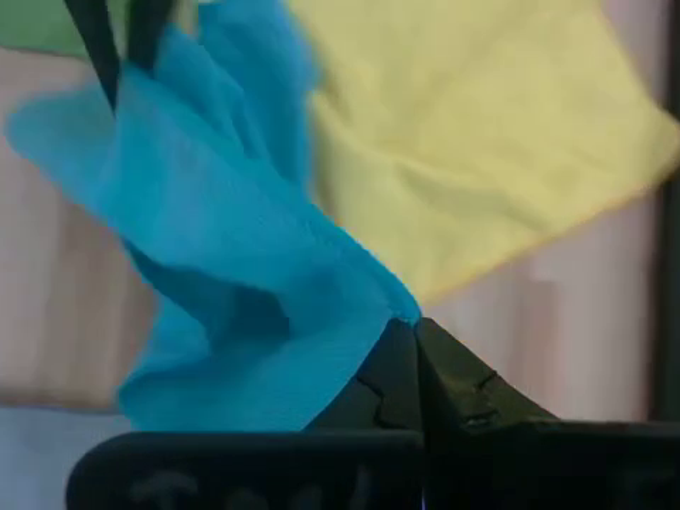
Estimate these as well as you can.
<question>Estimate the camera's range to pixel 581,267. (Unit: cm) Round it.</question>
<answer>About 31 centimeters.</answer>
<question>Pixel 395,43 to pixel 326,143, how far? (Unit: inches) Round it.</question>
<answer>About 3 inches.</answer>
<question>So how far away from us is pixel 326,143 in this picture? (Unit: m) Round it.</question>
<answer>About 0.31 meters.</answer>
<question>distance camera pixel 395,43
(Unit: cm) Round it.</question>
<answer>About 31 centimeters.</answer>
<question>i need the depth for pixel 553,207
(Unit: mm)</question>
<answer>About 315 millimeters.</answer>
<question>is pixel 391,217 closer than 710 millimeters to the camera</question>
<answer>Yes.</answer>
